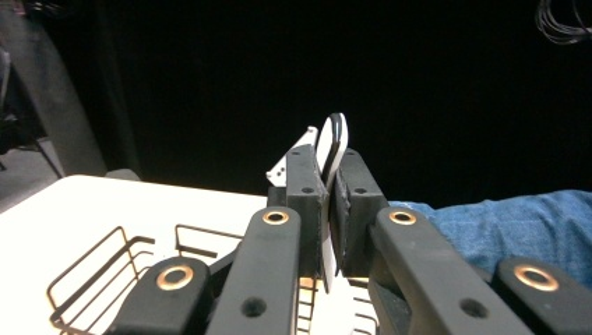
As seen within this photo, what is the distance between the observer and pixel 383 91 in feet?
3.302

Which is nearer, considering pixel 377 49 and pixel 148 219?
pixel 148 219

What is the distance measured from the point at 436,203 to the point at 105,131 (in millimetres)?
1461

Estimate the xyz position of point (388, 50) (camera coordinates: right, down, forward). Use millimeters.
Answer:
(292, -367, 948)

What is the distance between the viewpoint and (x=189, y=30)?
1.067 m

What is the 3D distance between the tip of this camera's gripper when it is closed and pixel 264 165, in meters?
1.143

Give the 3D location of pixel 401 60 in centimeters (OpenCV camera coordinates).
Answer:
(33.3, -33.8, 95.3)

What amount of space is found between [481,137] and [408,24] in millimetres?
448

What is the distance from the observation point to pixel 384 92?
100.9 cm

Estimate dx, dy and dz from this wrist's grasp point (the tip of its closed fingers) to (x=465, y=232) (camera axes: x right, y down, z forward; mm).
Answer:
(189, 74, 241)

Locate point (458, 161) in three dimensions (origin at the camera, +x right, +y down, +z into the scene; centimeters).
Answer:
(57.4, -2.3, 106.6)

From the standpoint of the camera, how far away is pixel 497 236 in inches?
13.52

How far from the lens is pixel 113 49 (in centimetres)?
118.1

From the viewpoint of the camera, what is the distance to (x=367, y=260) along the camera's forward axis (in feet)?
0.272

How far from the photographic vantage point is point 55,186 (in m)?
0.550

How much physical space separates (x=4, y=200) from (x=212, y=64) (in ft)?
4.686

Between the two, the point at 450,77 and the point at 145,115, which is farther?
the point at 145,115

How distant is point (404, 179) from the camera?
1.140 m

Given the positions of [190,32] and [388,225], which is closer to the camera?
[388,225]

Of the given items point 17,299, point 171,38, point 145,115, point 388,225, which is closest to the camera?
point 388,225

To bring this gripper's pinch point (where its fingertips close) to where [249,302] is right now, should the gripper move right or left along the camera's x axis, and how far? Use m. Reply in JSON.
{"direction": "left", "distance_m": 0.018}

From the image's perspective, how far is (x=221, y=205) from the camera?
0.510 metres

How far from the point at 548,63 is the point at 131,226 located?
1.137 meters

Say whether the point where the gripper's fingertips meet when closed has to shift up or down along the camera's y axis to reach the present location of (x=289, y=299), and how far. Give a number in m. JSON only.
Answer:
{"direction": "down", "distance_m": 0.021}

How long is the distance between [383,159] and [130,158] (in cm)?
114.6

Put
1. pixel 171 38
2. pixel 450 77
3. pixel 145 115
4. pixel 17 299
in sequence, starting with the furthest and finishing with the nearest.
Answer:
1. pixel 145 115
2. pixel 171 38
3. pixel 450 77
4. pixel 17 299

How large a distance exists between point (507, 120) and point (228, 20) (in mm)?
976
